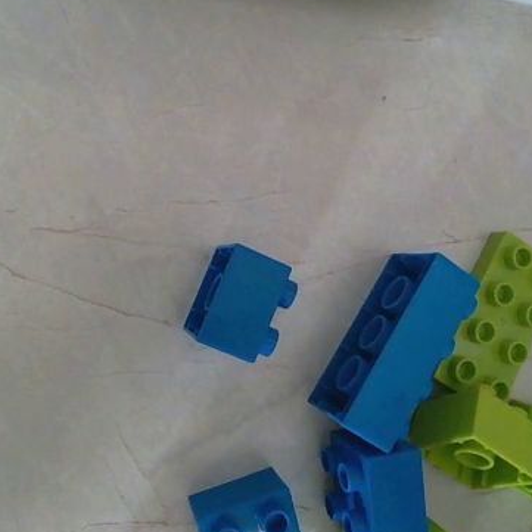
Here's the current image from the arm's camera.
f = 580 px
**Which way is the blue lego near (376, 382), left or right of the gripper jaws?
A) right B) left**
A

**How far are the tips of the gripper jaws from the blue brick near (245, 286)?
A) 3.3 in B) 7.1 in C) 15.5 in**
A

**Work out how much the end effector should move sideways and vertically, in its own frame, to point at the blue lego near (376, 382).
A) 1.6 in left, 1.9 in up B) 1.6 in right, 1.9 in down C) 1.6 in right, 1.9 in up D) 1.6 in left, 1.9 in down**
B

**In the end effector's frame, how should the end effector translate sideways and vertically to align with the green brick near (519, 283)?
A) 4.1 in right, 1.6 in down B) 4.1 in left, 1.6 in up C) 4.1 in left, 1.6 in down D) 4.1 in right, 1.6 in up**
A

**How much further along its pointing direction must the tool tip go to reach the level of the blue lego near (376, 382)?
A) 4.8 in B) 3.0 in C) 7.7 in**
B

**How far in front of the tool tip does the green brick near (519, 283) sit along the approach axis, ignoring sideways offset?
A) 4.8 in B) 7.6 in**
A

